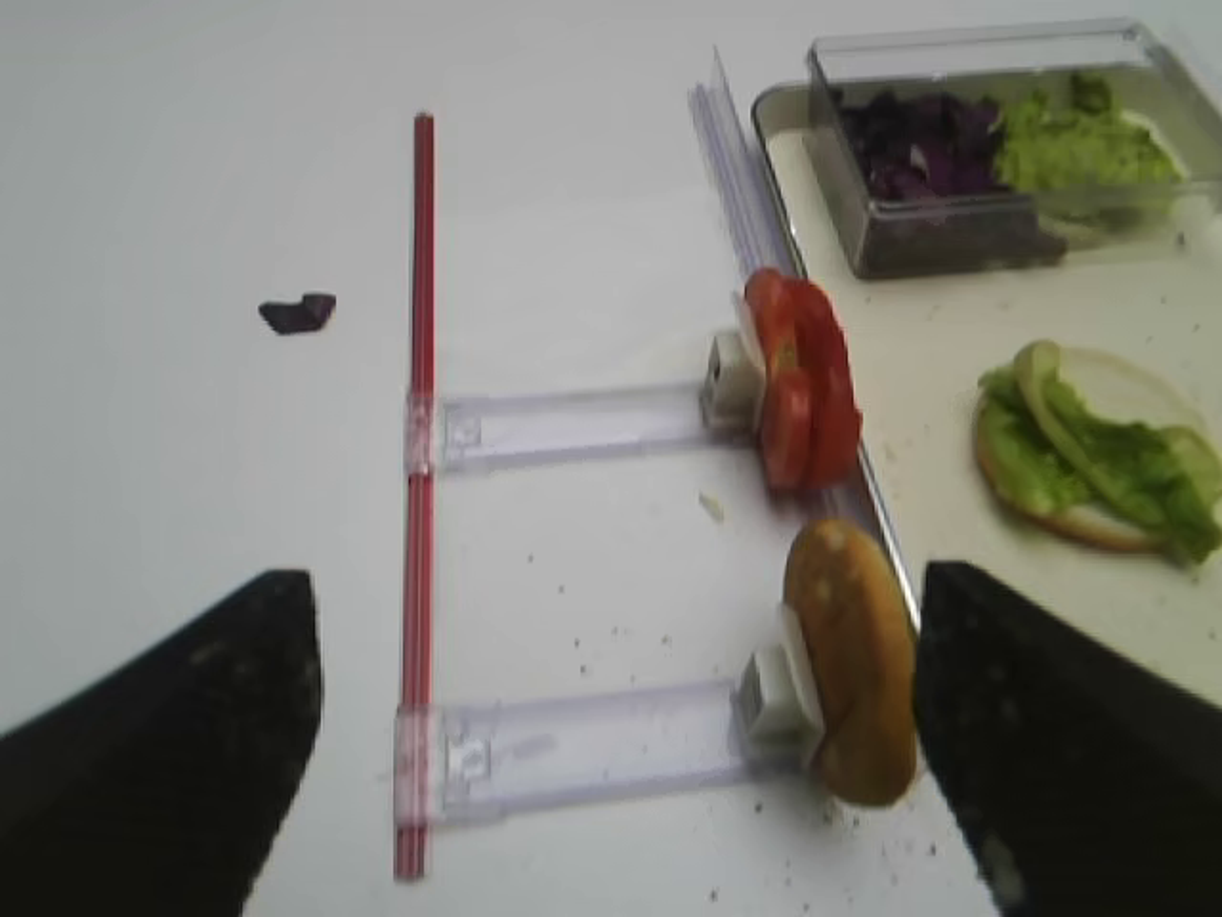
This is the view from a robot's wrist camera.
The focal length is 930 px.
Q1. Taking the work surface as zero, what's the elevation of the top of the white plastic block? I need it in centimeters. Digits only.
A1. 4.6

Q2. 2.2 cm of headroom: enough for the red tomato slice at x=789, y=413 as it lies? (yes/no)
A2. No

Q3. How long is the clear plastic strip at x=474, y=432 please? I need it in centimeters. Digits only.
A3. 11.9

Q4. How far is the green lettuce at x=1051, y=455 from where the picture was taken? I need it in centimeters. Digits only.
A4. 38.0

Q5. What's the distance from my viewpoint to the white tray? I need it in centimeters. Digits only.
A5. 44.4

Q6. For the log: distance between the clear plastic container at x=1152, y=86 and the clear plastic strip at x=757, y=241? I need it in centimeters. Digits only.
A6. 24.2

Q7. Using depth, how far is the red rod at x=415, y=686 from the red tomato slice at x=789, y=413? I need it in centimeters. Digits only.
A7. 17.4

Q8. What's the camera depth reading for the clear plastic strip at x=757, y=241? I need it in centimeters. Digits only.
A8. 48.9

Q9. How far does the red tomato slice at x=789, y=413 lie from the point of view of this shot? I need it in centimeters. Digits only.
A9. 35.9

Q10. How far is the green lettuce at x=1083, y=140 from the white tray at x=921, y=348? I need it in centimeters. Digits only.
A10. 16.4

